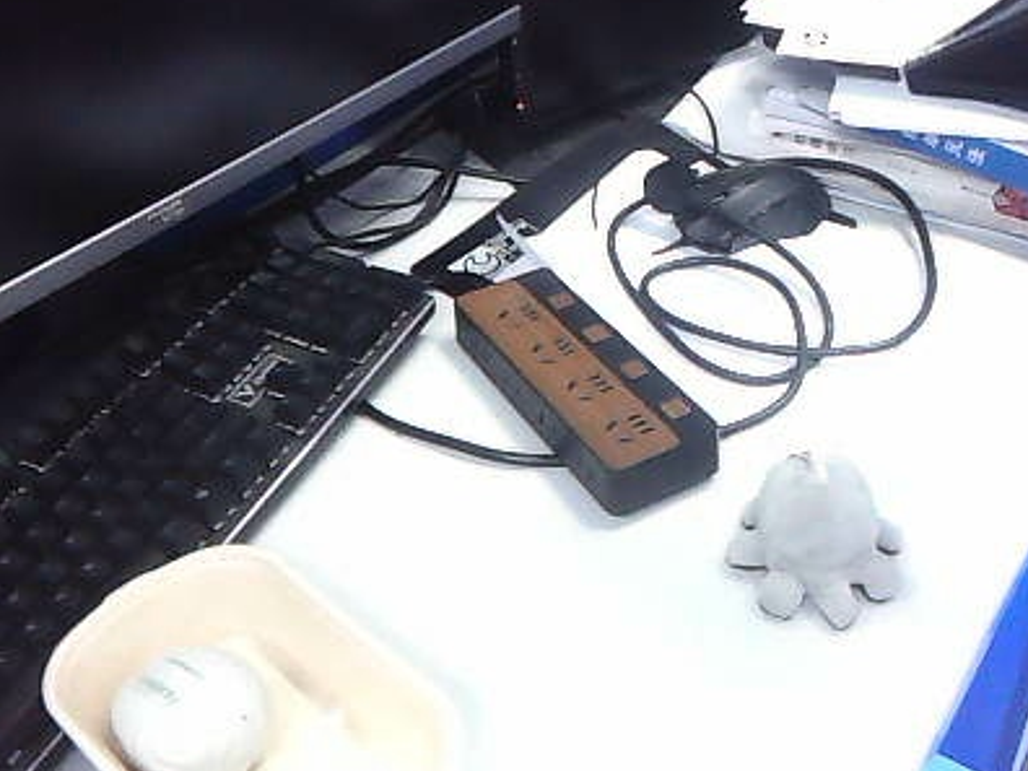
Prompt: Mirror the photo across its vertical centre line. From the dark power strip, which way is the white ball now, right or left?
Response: right

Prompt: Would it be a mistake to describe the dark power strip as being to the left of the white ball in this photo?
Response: yes

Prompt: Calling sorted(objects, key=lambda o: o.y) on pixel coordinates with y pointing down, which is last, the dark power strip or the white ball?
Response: the white ball

